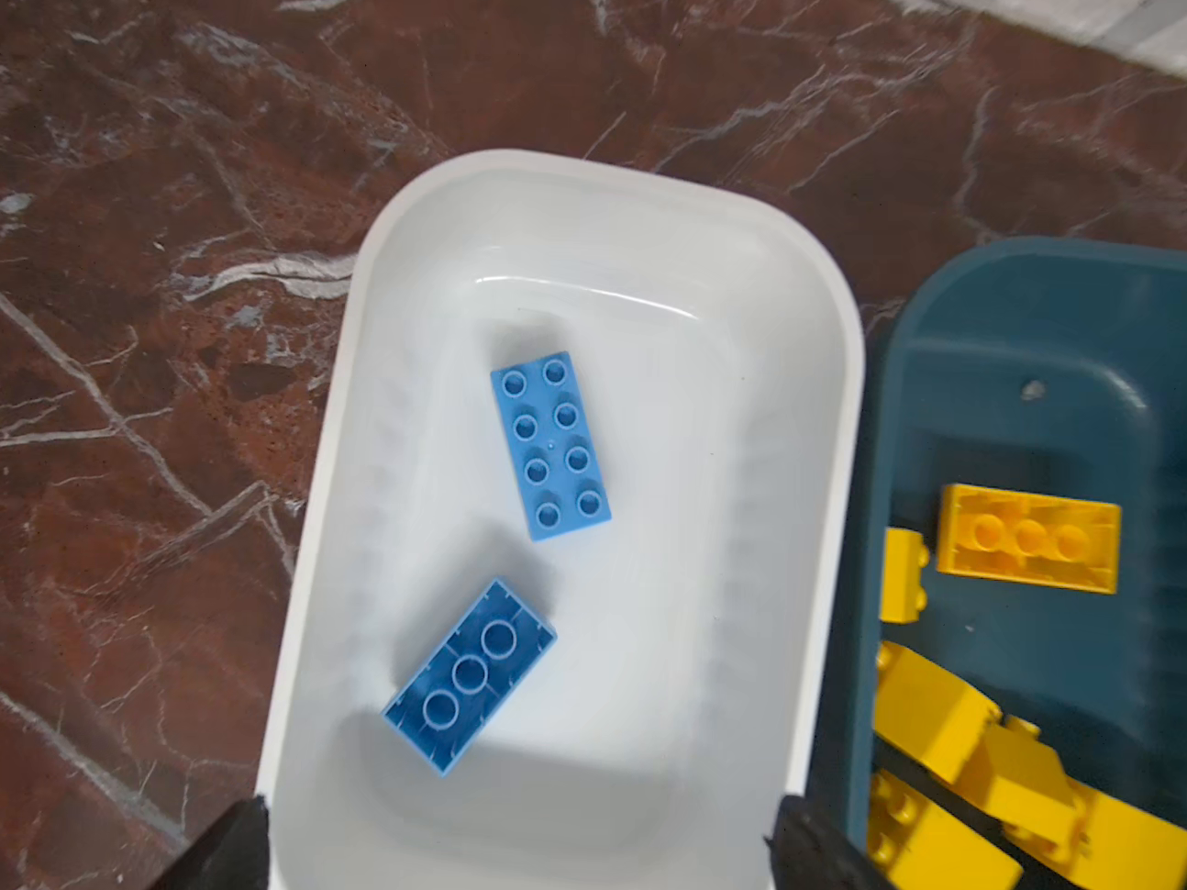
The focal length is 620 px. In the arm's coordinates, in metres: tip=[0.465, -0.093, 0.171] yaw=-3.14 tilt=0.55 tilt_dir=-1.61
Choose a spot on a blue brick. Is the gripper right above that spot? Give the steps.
Blue brick: pixel (475, 668)
Going straight down, the gripper lands at: (500, 665)
Error right in the image ≈ -0.010 m
Error up in the image ≈ -0.001 m
Image right, in the arm's axes = (cos(yaw), sin(yaw)) = (cos(-3.14), sin(-3.14)) = (-1.000, -0.002)
Image up, in the arm's axes = (-sin(yaw), cos(yaw)) = (0.002, -1.000)
Move = error right × image right + error up × image up = -0.010 × (-1.000, -0.002) + (-0.001) × (0.002, -1.000) = (0.010, 0.001) m
Target = tip + move = (0.465, -0.093) + (0.010, 0.001) = (0.475, -0.092) m
Distance to move = √(0.010² + 0.001²) = 0.010 m
Lined up (within 0.02 m)? 0.010 < 0.02, so yes
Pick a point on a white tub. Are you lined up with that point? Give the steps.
White tub: pixel (549, 886)
Going straight down, the gripper lands at: (500, 665)
Error right in the image ≈ 0.019 m
Error up in the image ≈ -0.078 m
Image right, in the arm's axes = (cos(yaw), sin(yaw)) = (cos(-3.14), sin(-3.14)) = (-1.000, -0.002)
Image up, in the arm's axes = (-sin(yaw), cos(yaw)) = (0.002, -1.000)
Move = error right × image right + error up × image up = 0.019 × (-1.000, -0.002) + (-0.078) × (0.002, -1.000) = (-0.019, 0.078) m
Target = tip + move = (0.465, -0.093) + (-0.019, 0.078) = (0.446, -0.015) m
Distance to move = √((-0.019)² + 0.078²) = 0.080 m
Lined up (within 0.02 m)? 0.080 ≥ 0.02, so no
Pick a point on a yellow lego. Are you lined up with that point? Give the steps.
Yellow lego: pixel (1007, 535)
Going straight down, the gripper lands at: (500, 665)
Error right in the image ≈ 0.195 m
Error up in the image ≈ 0.046 m
Image right, in the arm's axes = (cos(yaw), sin(yaw)) = (cos(-3.14), sin(-3.14)) = (-1.000, -0.002)
Image up, in the arm's axes = (-sin(yaw), cos(yaw)) = (0.002, -1.000)
Move = error right × image right + error up × image up = 0.195 × (-1.000, -0.002) + 0.046 × (0.002, -1.000) = (-0.195, -0.046) m
Target = tip + move = (0.465, -0.093) + (-0.195, -0.046) = (0.270, -0.139) m
Distance to move = √((-0.195)² + (-0.046)²) = 0.200 m
Lined up (within 0.02 m)? 0.200 ≥ 0.02, so no
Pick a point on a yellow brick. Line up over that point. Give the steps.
Yellow brick: pixel (934, 714)
Going straight down, the gripper lands at: (500, 665)
Error right in the image ≈ 0.157 m
Error up in the image ≈ -0.015 m
Image right, in the arm's axes = (cos(yaw), sin(yaw)) = (cos(-3.14), sin(-3.14)) = (-1.000, -0.002)
Image up, in the arm's axes = (-sin(yaw), cos(yaw)) = (0.002, -1.000)
Move = error right × image right + error up × image up = 0.157 × (-1.000, -0.002) + (-0.015) × (0.002, -1.000) = (-0.157, 0.015) m
Target = tip + move = (0.465, -0.093) + (-0.157, 0.015) = (0.308, -0.078) m
Distance to move = √((-0.157)² + 0.015²) = 0.158 m
Lined up already (within 0.02 m)? 0.158 ≥ 0.02, so no
